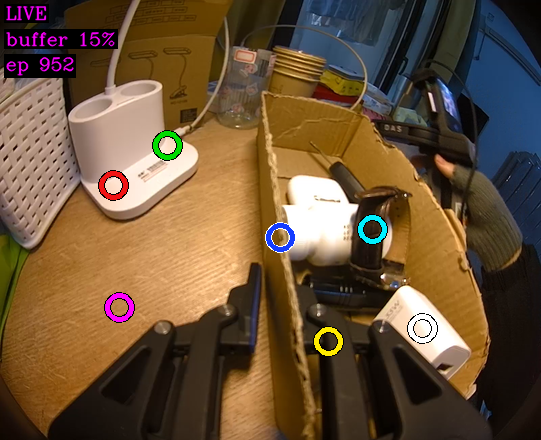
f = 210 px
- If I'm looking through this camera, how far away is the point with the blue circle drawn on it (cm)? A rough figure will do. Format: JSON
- {"value_cm": 7}
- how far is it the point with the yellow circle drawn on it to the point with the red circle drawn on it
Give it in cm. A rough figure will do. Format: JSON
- {"value_cm": 18}
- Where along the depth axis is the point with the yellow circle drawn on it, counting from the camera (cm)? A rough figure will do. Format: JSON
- {"value_cm": 6}
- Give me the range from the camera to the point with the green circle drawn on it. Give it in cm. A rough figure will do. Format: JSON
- {"value_cm": 18}
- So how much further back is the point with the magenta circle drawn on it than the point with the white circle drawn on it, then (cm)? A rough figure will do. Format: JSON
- {"value_cm": 2}
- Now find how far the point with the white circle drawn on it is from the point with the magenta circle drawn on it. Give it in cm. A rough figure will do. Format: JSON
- {"value_cm": 17}
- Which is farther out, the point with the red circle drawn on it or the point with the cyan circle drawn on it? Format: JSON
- {"value": "point with the red circle drawn on it"}
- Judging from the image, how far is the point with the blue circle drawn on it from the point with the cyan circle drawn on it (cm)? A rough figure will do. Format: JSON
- {"value_cm": 6}
